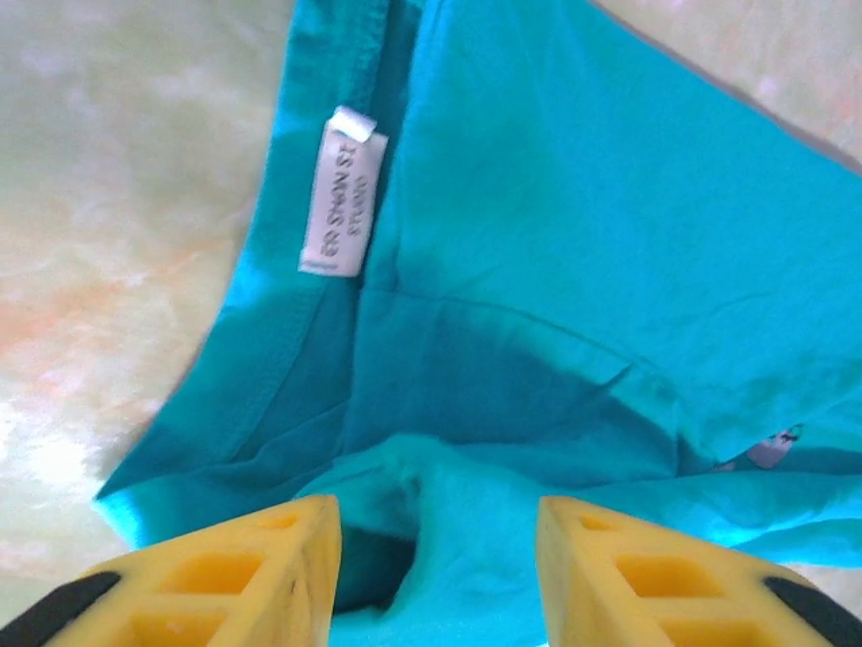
[request] To move the label near (352, 147) onto the spot where the teal t-shirt near (606, 295) is, which way and how far in camera left/right, up/down and forward/back? Report lengths in inches.
[reply] Right: 3.4 inches / down: 1.4 inches / forward: 2.1 inches
[request] I'm curious, is the label narrower than 1.1 inches? Answer yes or no.
[reply] Yes
